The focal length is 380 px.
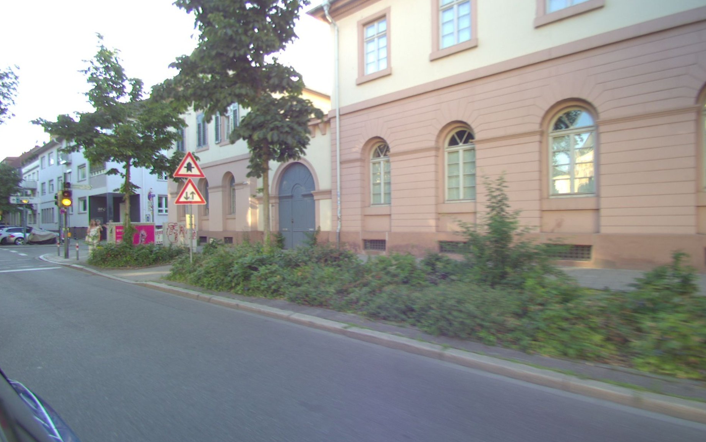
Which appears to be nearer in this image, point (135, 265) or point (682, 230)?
point (682, 230)

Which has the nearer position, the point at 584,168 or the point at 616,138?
the point at 616,138

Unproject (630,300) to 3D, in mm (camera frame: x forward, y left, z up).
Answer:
(5744, -4125, -1150)

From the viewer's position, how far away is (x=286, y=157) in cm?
1070

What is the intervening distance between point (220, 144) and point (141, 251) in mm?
8051

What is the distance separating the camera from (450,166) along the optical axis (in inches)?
484

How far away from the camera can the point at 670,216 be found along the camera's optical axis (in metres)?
8.44

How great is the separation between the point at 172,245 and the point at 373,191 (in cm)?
828

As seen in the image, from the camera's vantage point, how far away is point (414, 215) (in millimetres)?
12617

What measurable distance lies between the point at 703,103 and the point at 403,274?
7322 millimetres

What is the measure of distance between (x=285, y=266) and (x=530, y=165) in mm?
7028

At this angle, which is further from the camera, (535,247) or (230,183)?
(230,183)

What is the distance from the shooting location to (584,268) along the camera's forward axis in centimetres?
926

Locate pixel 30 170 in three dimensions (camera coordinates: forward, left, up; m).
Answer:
(52.53, 45.04, 6.89)

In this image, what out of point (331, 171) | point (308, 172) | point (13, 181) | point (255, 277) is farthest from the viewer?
point (13, 181)

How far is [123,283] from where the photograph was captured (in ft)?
34.7

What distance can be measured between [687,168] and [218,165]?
18.9m

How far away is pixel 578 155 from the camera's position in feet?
32.8

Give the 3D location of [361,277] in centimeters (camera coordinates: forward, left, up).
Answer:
(776, -17, -112)

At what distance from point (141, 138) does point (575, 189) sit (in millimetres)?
14550

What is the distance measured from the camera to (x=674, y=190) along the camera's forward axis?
330 inches

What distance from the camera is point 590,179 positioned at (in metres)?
9.83

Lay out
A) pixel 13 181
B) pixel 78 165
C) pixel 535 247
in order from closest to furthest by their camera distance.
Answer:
1. pixel 535 247
2. pixel 13 181
3. pixel 78 165
